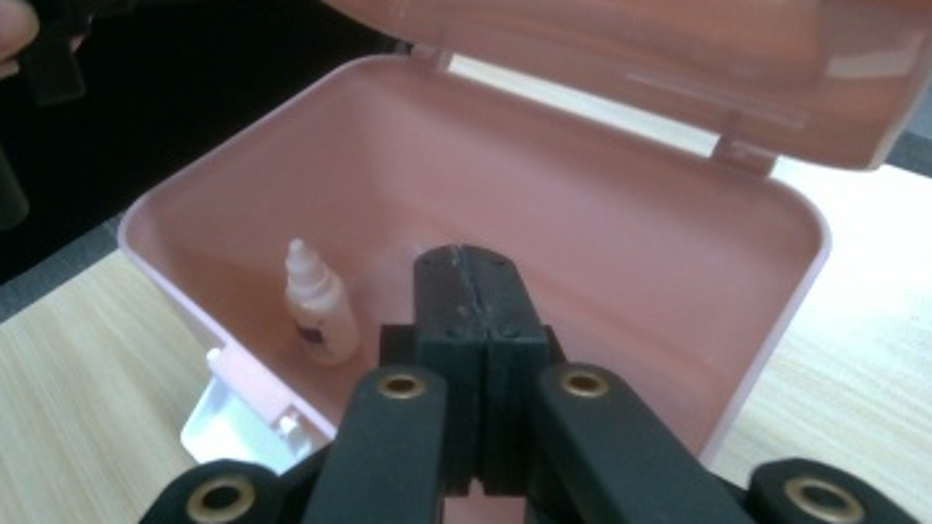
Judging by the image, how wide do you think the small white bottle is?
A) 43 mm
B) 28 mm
B
